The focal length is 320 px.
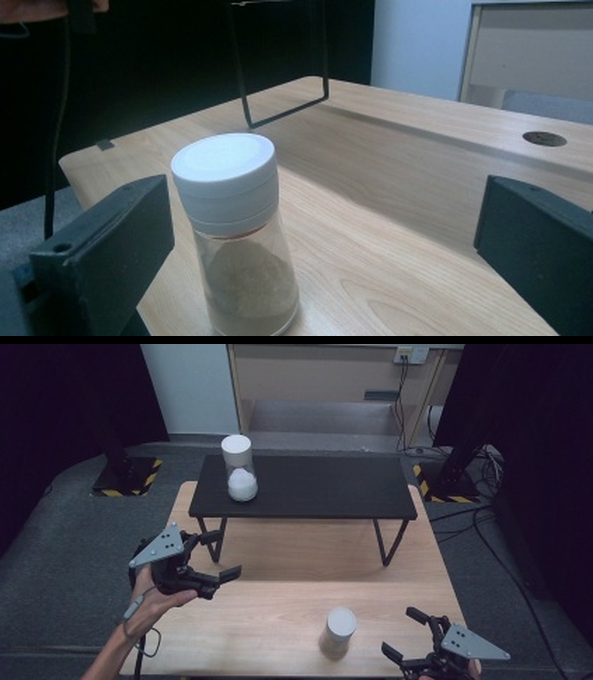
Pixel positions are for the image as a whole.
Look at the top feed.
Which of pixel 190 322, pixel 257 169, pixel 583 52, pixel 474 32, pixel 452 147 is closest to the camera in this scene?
pixel 257 169

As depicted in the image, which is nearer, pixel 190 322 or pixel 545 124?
pixel 190 322

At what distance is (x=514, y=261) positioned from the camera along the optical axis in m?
0.078

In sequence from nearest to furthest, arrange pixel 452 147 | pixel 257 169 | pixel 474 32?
pixel 257 169
pixel 452 147
pixel 474 32

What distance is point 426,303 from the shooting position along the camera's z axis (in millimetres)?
267

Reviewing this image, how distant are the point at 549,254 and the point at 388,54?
6.553 ft

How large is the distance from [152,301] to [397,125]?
1.729 feet

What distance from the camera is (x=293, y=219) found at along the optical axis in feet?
1.266

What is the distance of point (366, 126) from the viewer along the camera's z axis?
2.132ft

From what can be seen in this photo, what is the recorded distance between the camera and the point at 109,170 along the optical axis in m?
0.550

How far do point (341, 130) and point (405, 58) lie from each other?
4.585ft

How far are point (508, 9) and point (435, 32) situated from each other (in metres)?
0.329

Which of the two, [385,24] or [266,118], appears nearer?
[266,118]

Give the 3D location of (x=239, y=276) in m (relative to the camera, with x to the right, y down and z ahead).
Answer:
(-0.040, 0.077, 0.226)

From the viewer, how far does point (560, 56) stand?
1.339 metres

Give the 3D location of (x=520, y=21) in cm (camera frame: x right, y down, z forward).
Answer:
(98.4, -64.5, 138.9)

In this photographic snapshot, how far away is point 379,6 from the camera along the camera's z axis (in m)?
1.803

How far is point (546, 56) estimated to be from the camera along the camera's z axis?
1.372m

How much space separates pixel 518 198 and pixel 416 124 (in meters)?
0.608

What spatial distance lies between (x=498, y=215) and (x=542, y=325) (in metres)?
0.234

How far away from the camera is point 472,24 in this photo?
1.520m

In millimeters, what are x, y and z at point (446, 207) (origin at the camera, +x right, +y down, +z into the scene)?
(181, 48, 384)

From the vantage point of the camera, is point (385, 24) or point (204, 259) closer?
point (204, 259)
